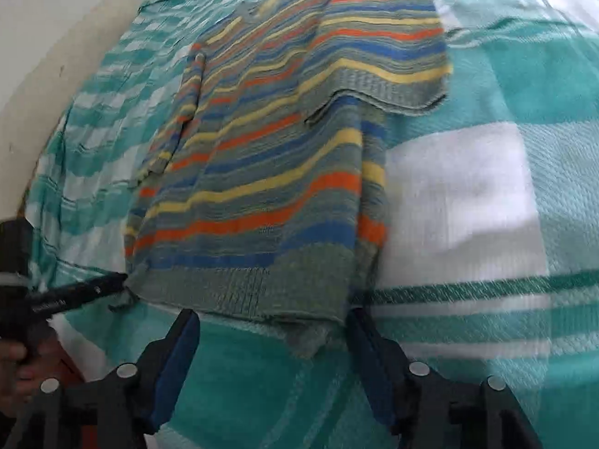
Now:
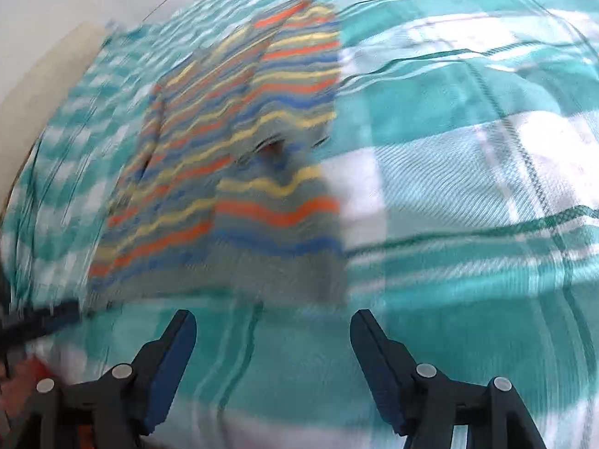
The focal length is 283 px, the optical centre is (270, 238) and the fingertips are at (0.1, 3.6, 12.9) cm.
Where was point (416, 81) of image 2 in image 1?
[544, 48]
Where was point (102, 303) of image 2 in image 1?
[124, 296]
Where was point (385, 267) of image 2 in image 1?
[550, 321]
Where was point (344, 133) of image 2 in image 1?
[469, 97]
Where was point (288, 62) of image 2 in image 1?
[366, 7]
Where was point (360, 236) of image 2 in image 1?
[513, 262]
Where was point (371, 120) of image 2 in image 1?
[502, 85]
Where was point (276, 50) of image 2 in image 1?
out of view
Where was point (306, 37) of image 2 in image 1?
out of view
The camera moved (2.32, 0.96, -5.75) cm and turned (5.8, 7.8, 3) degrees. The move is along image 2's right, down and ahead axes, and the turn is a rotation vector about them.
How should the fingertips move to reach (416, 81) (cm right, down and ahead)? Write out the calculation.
Match in image 1: (544, 48)
Lens distortion: too large to triangulate
Depth ≈ 14.1 cm
Right of the camera ≈ 9.2 cm
Down from the camera ≈ -9.9 cm
From the fingertips = (right, down, depth) − fingertips = (9.2, -9.9, 14.1) − (0.1, 3.6, 12.9) = (9.1, -13.5, 1.2) cm
Would the fingertips close on that exact spot? no
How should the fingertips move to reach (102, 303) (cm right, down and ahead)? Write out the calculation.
Match in image 1: (124, 296)
Lens distortion: too large to triangulate
Depth ≈ 25.3 cm
Right of the camera ≈ -17.6 cm
Down from the camera ≈ 6.8 cm
From the fingertips = (right, down, depth) − fingertips = (-17.6, 6.8, 25.3) − (0.1, 3.6, 12.9) = (-17.7, 3.2, 12.4) cm
Would the fingertips close on that exact spot? no
